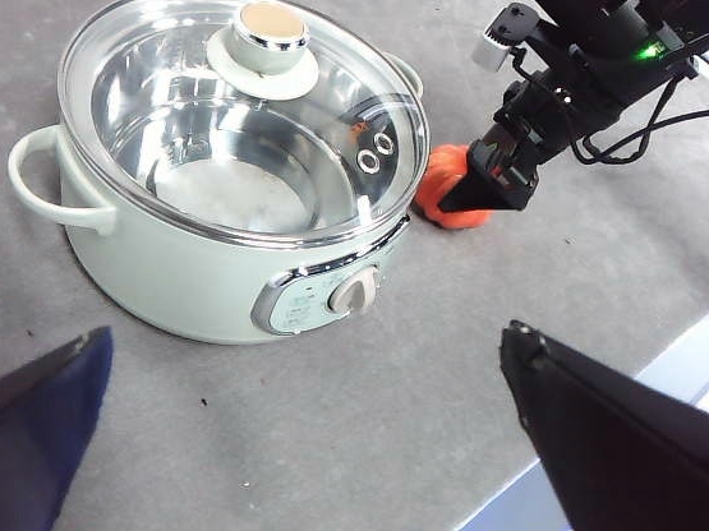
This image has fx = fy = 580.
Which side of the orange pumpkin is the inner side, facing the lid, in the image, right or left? Left
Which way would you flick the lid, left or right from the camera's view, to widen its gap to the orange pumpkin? Left
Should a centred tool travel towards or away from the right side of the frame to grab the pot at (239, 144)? Away from
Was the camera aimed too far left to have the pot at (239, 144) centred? No
